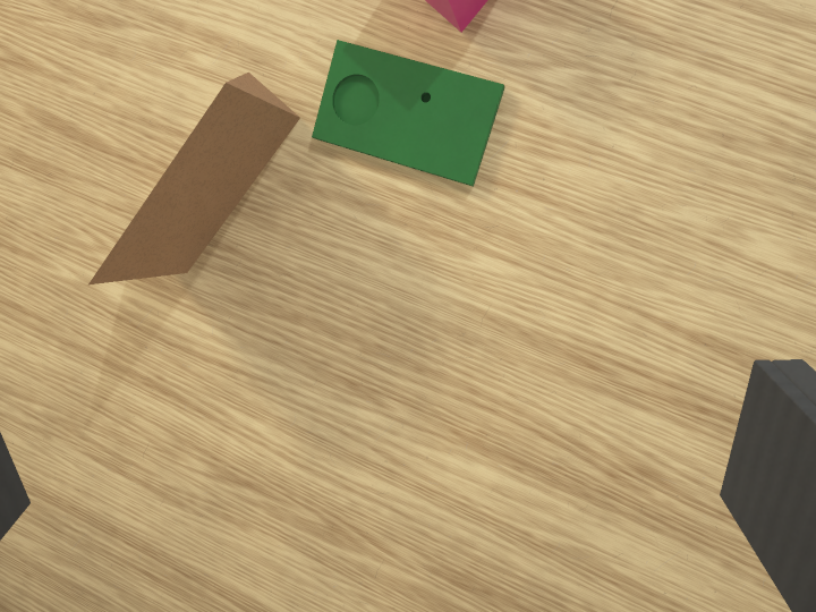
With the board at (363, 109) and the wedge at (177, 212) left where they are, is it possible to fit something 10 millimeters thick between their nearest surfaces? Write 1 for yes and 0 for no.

1

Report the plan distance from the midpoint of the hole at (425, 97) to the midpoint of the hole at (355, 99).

46 millimeters

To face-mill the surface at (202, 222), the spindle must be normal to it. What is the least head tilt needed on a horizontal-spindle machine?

0°

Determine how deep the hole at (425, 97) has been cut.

7 millimeters

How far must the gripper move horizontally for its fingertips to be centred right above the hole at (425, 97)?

120 millimeters

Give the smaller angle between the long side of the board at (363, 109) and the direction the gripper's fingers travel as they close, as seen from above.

19°

